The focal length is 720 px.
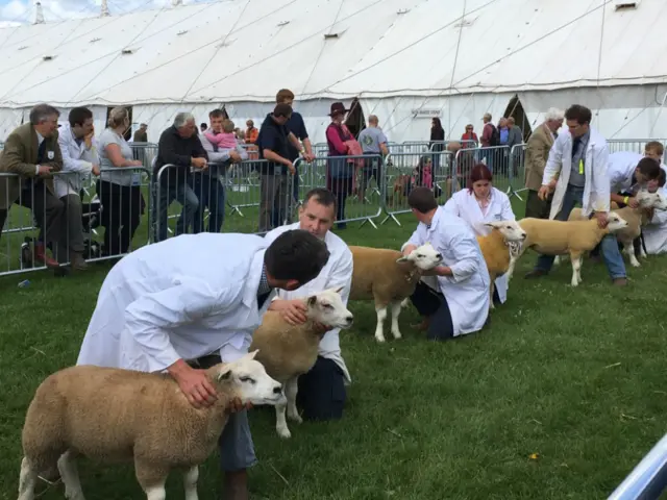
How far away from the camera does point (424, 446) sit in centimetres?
409

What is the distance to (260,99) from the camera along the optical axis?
2480 cm

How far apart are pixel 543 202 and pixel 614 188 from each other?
0.96 m

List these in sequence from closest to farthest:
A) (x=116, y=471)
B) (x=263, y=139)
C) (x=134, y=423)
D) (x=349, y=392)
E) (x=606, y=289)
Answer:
(x=134, y=423)
(x=116, y=471)
(x=349, y=392)
(x=606, y=289)
(x=263, y=139)

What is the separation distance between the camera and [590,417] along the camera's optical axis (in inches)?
176

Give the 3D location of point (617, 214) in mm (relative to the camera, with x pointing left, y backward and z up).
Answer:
(-3371, -8539, 427)

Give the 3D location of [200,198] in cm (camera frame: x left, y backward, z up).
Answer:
(170, -920, 66)

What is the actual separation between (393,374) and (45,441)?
9.22ft

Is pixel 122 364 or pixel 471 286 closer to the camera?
pixel 122 364

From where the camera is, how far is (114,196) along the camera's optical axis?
28.1ft

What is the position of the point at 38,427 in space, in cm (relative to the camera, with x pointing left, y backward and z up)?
(125, -303, -75)

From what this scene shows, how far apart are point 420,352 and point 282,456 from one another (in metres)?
2.11

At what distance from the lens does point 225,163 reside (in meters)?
9.41

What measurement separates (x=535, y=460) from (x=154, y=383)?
213cm

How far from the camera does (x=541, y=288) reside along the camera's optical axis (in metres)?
7.94

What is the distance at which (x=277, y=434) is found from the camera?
423 centimetres

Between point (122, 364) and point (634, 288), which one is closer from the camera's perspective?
point (122, 364)

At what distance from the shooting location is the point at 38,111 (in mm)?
7336

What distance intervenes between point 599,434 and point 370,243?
6322 mm

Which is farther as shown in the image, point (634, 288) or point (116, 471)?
point (634, 288)

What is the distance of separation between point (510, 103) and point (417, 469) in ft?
61.5

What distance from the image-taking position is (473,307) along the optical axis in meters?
6.13

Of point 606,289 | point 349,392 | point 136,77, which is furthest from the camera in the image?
point 136,77
